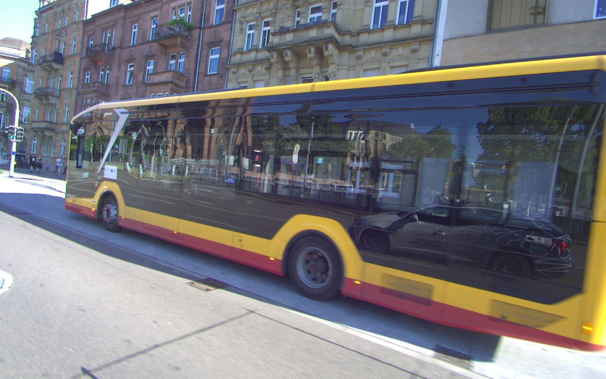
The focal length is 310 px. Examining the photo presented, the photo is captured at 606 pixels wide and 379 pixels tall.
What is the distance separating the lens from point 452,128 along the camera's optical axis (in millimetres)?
3737

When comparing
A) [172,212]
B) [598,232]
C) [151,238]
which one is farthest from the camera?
[151,238]

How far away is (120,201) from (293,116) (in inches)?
203

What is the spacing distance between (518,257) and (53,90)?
4729 centimetres

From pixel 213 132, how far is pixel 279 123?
1526 mm

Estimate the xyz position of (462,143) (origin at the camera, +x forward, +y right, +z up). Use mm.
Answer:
(3567, 1815, 604)

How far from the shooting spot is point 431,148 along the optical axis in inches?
220

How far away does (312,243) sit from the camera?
4647mm

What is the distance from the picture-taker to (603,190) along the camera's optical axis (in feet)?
9.74

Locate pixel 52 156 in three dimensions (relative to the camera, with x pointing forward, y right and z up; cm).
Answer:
(3614, -2924, 467)

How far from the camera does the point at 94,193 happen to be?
8214 millimetres

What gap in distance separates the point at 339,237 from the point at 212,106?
347 cm

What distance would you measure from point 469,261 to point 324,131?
2.55 meters

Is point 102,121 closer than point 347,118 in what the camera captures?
No

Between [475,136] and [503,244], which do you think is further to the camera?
[475,136]

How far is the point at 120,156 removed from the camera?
8814 millimetres

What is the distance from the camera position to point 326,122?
15.0ft

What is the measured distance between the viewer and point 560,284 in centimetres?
307

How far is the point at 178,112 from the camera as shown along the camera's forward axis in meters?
6.47

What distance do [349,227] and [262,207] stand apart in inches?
62.2

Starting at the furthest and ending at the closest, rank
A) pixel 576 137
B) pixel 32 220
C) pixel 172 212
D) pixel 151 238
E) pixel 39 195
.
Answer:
1. pixel 39 195
2. pixel 32 220
3. pixel 151 238
4. pixel 172 212
5. pixel 576 137

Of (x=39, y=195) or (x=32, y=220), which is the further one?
(x=39, y=195)

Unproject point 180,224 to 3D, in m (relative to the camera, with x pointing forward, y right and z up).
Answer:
(6.26, -2.48, -0.50)
